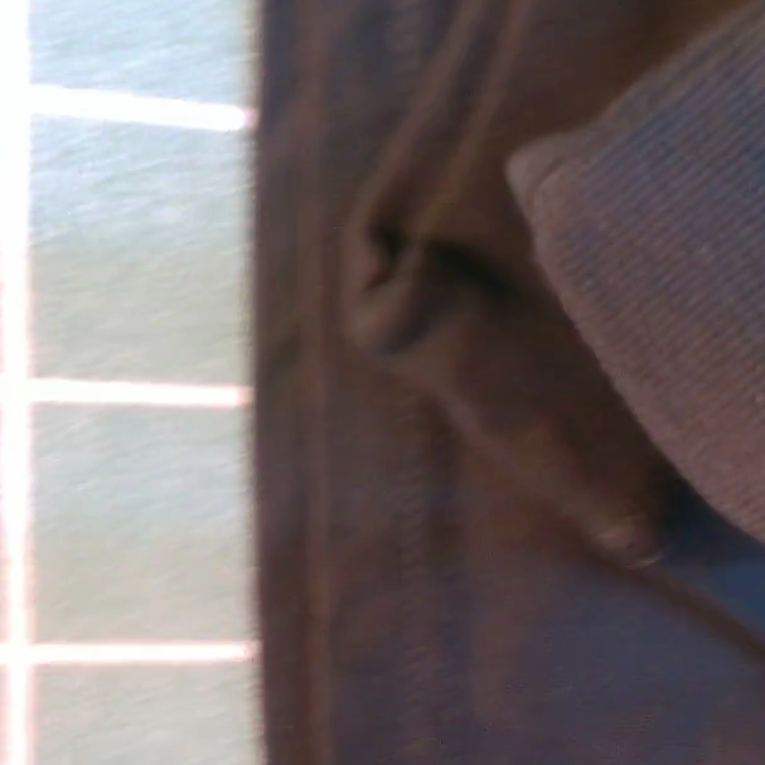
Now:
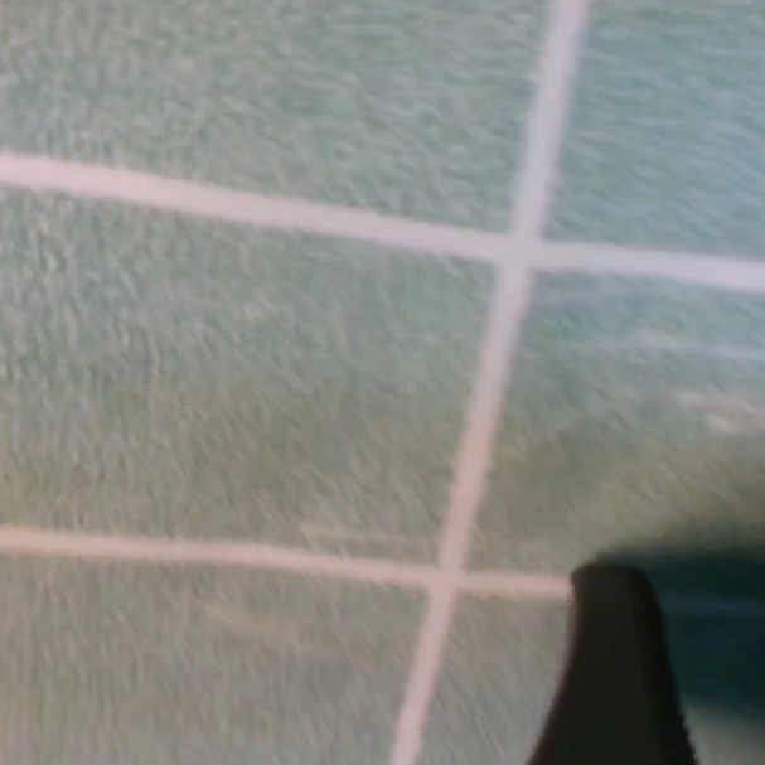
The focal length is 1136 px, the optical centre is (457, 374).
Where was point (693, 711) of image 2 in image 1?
on the gripper
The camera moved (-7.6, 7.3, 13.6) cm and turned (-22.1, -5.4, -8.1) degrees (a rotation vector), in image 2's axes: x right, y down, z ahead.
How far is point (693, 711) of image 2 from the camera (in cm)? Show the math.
Same point in image 1: it moves with the camera, so can't triangulate
Depth by eye ≈ 9.0 cm
